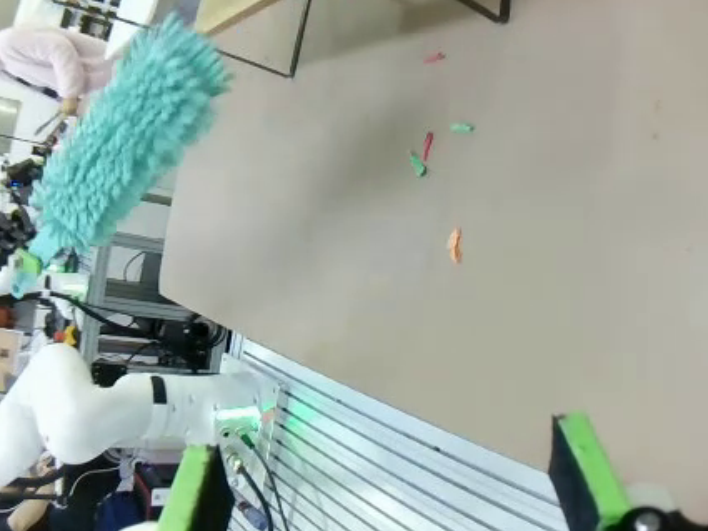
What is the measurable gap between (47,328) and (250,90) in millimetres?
2288

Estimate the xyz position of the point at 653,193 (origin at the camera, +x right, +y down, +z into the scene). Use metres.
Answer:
(0.212, -0.050, 0.386)

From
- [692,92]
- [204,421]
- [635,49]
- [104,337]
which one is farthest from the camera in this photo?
[104,337]

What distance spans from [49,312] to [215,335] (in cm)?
94.1

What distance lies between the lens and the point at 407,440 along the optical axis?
0.758 metres

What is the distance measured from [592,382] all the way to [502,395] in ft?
0.283

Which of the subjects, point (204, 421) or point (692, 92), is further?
point (204, 421)

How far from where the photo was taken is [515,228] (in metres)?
0.486

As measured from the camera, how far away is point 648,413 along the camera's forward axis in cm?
36.8

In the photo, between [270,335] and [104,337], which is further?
[104,337]

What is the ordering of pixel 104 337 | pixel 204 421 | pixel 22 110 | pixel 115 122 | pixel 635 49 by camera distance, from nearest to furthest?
pixel 635 49, pixel 115 122, pixel 204 421, pixel 104 337, pixel 22 110

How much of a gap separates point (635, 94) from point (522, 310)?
0.194 meters

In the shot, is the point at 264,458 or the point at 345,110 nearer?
the point at 345,110

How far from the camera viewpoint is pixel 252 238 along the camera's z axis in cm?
86.5

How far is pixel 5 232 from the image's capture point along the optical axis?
2.147 ft

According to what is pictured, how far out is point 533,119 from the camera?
48.2cm

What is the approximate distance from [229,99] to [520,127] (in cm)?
66.0

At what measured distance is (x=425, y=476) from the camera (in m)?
0.721

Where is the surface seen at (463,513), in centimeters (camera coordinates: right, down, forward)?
(12.8, 29.4, 66.0)

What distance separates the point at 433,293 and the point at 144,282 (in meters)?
2.714

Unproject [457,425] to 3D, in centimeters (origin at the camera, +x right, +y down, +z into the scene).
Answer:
(9.0, 14.1, 51.0)

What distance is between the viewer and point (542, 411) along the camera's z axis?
440 mm

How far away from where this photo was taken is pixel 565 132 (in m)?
0.454
